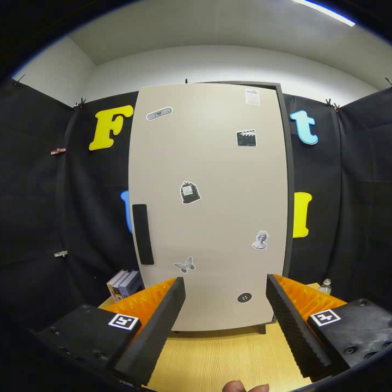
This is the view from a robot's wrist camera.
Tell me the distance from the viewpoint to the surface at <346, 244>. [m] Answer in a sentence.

In camera coordinates, the surface at <346, 244> has a depth of 0.841 m.

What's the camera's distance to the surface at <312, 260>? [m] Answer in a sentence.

The range from the camera to the surface at <312, 260> is 0.962 m.

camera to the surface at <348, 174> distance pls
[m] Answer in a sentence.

Relative to the camera, the surface at <348, 174> sits at a depth of 0.878 m.

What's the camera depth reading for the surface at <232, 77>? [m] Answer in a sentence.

From the viewpoint of this photo, the surface at <232, 77> is 0.968 m away.

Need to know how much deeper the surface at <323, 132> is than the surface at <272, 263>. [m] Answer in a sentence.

From the viewpoint, the surface at <323, 132> is farther than the surface at <272, 263> by approximately 0.564 m.

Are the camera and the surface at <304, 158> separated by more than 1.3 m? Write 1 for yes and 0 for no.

0

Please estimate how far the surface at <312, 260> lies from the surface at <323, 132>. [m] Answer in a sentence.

The direct distance between the surface at <312, 260> and the surface at <323, 132> works out to 1.033 m.

